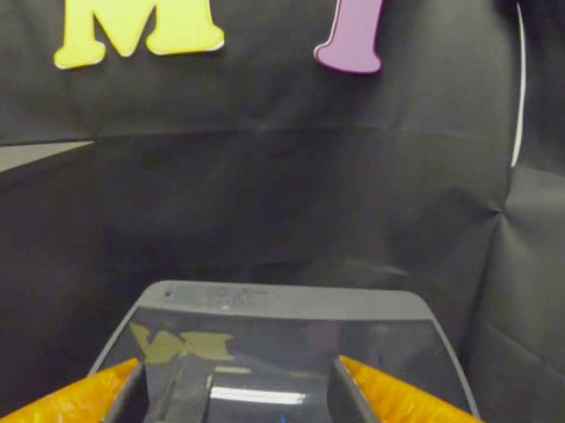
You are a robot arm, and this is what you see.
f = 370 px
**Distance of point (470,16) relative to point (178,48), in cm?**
around 60.1cm

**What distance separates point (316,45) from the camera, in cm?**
around 64.5cm

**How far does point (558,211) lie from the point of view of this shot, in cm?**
around 53.4cm

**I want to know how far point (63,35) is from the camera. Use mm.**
around 589mm

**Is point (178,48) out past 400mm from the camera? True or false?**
true

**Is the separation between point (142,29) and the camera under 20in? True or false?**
false

